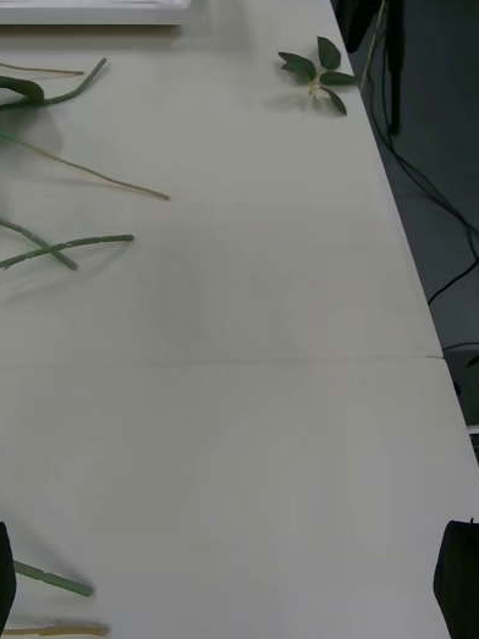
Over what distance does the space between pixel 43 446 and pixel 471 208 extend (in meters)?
1.532

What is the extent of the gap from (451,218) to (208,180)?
48.77 inches

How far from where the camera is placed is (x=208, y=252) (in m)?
0.434

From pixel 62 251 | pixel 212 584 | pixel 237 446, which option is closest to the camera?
pixel 212 584

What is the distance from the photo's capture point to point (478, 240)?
144.8 cm

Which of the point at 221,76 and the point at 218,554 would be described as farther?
the point at 221,76

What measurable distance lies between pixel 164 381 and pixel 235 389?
55 millimetres

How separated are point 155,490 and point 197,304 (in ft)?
0.497

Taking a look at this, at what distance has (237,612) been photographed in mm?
301

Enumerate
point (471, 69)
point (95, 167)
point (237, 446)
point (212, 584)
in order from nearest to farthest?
1. point (212, 584)
2. point (237, 446)
3. point (95, 167)
4. point (471, 69)

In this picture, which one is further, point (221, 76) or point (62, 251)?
point (221, 76)

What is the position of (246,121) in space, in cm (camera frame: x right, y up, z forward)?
(0.7, 22.2, 52.7)

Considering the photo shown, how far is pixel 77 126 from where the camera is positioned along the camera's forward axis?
0.504 meters

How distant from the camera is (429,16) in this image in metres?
2.071

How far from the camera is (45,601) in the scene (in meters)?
0.295

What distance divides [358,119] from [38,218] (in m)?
0.369

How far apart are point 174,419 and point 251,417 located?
2.25 inches

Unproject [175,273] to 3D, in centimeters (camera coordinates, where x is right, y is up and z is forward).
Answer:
(-5.7, 4.1, 42.0)

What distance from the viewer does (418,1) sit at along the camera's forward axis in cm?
213.3

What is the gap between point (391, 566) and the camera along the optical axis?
0.321 m

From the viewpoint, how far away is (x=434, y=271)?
139.1cm

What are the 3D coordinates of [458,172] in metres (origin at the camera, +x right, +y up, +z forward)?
(0.731, 0.491, 1.590)

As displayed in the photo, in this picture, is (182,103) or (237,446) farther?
(182,103)
